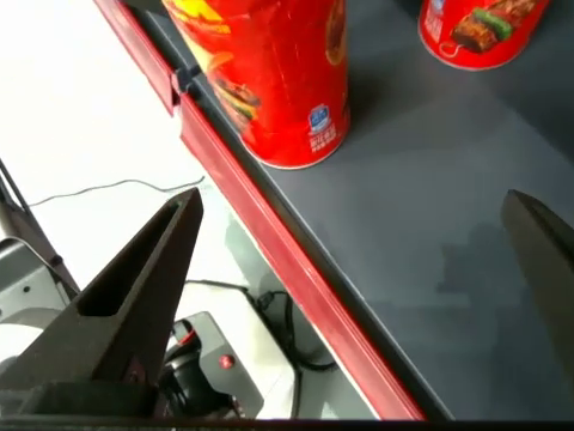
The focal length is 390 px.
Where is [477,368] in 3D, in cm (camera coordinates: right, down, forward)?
(9.0, 7.2, 17.8)

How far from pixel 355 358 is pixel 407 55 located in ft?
0.59

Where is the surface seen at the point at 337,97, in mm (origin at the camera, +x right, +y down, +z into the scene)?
(24, -55, 182)

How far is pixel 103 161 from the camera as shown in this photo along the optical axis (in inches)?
53.95

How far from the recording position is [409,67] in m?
0.23

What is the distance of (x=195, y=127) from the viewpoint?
0.830ft

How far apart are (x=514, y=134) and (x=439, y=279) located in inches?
3.71

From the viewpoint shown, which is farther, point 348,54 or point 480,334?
point 348,54

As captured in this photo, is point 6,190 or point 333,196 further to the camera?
point 6,190

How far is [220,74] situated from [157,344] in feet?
0.34

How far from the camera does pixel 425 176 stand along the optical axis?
0.692ft

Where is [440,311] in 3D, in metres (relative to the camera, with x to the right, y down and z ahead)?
(0.076, 0.048, 0.188)

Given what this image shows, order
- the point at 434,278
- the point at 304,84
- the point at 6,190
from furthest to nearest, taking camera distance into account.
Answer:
the point at 6,190 → the point at 434,278 → the point at 304,84

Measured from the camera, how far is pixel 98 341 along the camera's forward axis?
76 millimetres

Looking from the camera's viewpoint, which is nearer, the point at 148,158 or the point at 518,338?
the point at 518,338

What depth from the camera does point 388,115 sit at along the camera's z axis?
8.90 inches

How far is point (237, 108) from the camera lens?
0.18 metres

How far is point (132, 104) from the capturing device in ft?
4.59

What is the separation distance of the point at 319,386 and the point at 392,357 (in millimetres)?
920

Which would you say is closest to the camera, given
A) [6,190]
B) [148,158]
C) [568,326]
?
[568,326]

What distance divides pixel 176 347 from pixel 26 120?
1042 mm

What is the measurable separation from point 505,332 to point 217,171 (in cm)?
18.4

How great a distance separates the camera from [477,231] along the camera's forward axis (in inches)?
7.76
